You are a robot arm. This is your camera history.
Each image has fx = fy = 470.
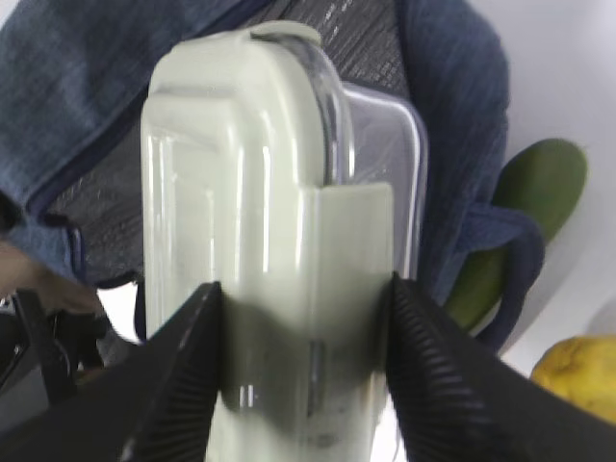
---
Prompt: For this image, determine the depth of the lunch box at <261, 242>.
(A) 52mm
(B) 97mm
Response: B

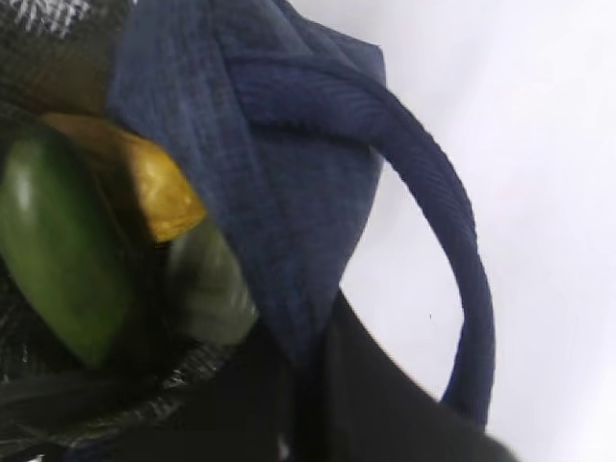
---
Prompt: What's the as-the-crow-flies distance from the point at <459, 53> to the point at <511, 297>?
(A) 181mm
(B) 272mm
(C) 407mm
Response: A

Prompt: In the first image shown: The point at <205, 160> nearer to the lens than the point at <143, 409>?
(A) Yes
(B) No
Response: B

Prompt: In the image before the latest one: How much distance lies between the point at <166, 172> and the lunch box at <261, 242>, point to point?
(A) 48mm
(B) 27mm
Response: A

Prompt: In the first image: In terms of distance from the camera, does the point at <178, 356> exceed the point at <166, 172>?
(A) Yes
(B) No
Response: B

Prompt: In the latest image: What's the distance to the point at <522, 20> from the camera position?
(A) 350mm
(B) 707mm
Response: A

